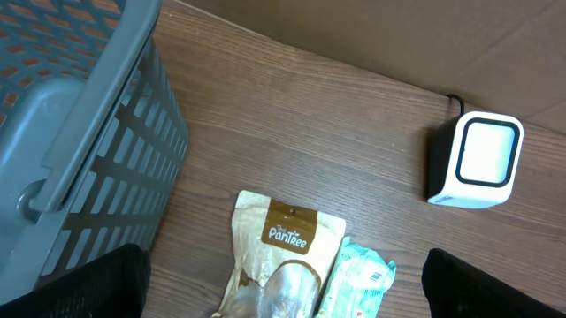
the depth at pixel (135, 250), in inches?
The depth is 3.6 inches.

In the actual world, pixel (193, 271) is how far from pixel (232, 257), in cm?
About 5.4 centimeters.

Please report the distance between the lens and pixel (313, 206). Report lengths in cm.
That's 41.0 centimeters.

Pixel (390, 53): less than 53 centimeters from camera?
yes

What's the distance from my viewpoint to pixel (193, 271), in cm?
Maybe 38.2 centimeters.

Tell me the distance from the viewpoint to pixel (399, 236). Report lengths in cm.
The camera is 40.8 centimeters from pixel (399, 236).

